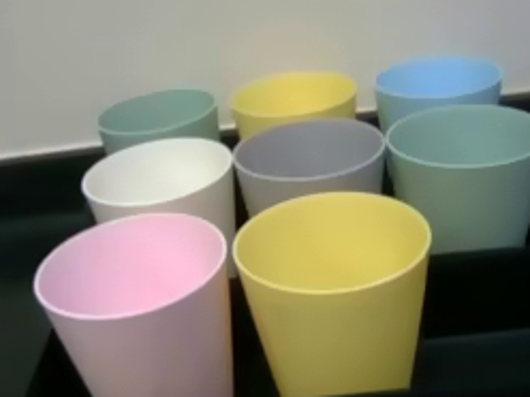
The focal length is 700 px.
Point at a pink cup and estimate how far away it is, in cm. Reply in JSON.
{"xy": [129, 289], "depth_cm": 30.0}
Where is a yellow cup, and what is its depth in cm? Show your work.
Pixel: (328, 250)
Opposite edges: (326, 192), (348, 394)
Size in pixels = sqrt((348 - 326)^2 + (394 - 192)^2) = 203 px
True size: about 8.3 cm
Depth = focal length * true size / size in pixels = 700 * 8.3 / 203 = 28.6 cm
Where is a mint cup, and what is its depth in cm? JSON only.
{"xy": [471, 176], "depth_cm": 30.2}
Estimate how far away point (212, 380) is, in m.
0.273
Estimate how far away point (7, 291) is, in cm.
42.8
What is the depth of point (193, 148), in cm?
35.5
